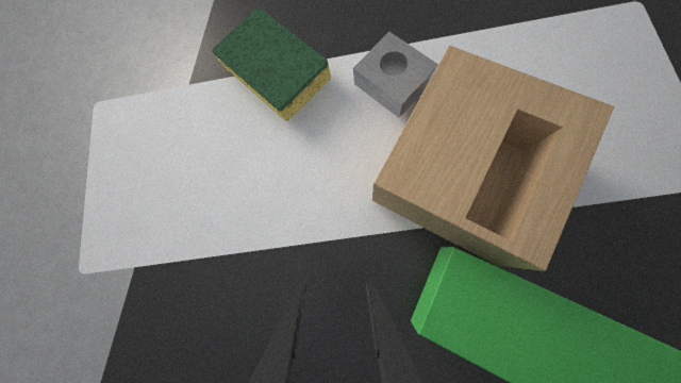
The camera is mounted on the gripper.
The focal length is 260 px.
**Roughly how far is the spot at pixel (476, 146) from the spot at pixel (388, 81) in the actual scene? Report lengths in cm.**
11.2

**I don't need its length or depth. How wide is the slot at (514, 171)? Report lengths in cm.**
3.3

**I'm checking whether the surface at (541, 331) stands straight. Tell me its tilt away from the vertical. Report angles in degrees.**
90

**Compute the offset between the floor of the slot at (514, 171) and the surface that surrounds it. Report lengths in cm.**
4.8

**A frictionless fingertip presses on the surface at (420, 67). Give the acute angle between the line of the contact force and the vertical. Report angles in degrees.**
0

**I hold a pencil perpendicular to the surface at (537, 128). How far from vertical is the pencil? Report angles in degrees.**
90

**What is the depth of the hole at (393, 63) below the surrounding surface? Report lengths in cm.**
1.1

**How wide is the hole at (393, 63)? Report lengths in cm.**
2.8

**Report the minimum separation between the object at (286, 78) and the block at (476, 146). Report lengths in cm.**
10.5

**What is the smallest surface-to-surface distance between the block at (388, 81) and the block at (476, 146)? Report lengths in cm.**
0.7

